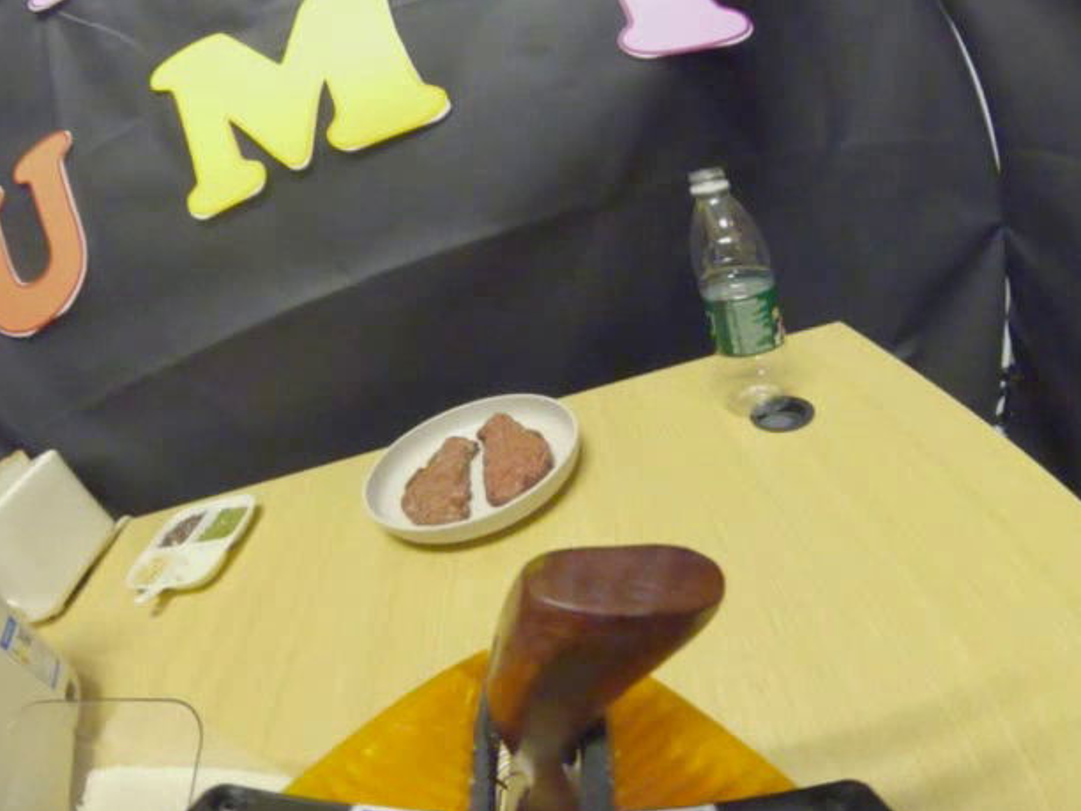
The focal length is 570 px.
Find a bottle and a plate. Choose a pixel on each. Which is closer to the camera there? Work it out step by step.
Bottle: at (730, 262), depth ≈ 38.5 cm
Plate: at (541, 412), depth ≈ 53.3 cm
Compare the depths: 38.5 < 53.3
Closer: bottle
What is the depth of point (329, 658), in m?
0.344
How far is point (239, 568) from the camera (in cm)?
48.1
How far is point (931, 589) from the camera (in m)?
0.236
